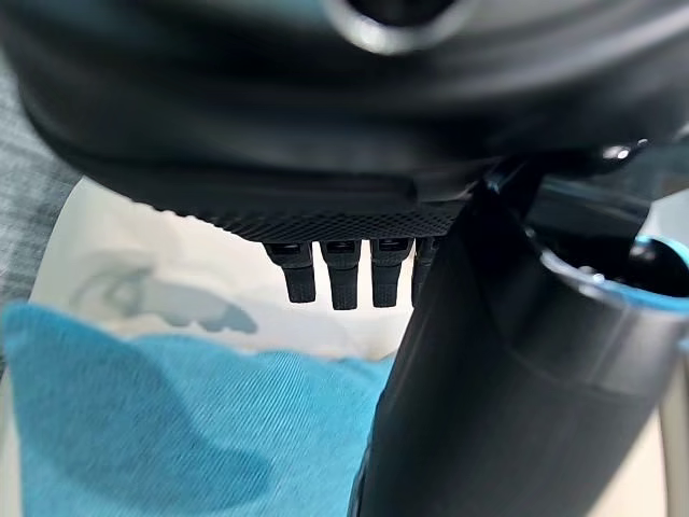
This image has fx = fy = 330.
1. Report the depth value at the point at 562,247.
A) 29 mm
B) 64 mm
B
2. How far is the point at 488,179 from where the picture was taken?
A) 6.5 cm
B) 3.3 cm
A
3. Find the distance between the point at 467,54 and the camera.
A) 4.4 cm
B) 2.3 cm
A
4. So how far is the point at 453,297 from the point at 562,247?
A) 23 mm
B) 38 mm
A
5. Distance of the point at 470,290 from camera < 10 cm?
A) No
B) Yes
B
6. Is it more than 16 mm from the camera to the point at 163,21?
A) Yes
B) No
A
